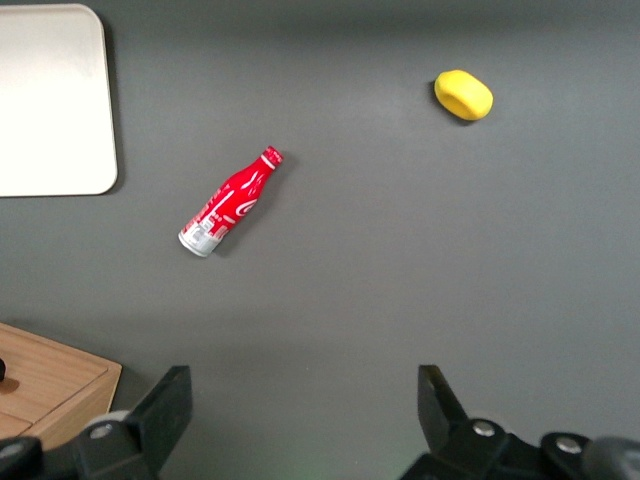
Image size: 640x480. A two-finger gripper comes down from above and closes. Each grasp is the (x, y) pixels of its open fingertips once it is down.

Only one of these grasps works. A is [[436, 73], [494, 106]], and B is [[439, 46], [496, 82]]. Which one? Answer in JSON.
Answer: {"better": "A", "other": "misses"}

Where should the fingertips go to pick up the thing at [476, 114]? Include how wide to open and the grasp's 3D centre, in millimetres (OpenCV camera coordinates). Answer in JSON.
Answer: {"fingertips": [[449, 114], [476, 75]], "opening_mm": 61, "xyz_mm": [186, -195, 514]}

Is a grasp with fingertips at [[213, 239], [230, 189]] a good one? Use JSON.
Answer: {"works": false, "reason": "too_narrow"}

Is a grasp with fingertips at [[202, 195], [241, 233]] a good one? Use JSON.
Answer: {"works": true}

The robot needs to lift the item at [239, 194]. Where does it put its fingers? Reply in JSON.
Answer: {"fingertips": [[216, 182], [253, 217]]}

